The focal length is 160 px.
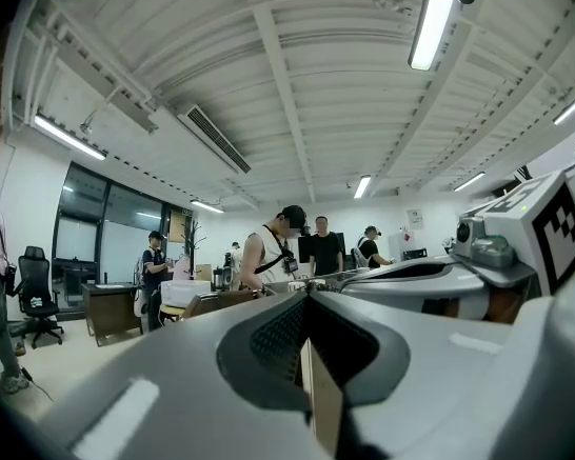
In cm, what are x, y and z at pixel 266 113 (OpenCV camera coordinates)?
(-32.1, -162.3, 187.6)

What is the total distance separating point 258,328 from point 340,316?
0.041m

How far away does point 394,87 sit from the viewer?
1.294 meters

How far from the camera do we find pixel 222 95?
61.10 inches

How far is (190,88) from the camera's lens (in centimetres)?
138.0

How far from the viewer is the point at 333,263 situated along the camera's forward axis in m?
2.444

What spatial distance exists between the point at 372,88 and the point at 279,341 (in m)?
2.502

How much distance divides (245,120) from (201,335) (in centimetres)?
259.3

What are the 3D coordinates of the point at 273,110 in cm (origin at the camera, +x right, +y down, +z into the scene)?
(-23.0, -164.5, 183.3)

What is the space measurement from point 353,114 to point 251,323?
2629 mm

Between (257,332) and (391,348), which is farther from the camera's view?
(257,332)

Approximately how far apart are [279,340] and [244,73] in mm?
2267

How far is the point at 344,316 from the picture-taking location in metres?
0.073

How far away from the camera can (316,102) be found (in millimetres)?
1679

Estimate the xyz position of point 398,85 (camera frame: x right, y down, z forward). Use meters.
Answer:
(1.407, -1.848, 1.252)

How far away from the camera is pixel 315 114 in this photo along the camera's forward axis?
186.3 cm

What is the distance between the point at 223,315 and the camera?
7.7cm

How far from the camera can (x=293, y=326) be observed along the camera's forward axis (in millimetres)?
93
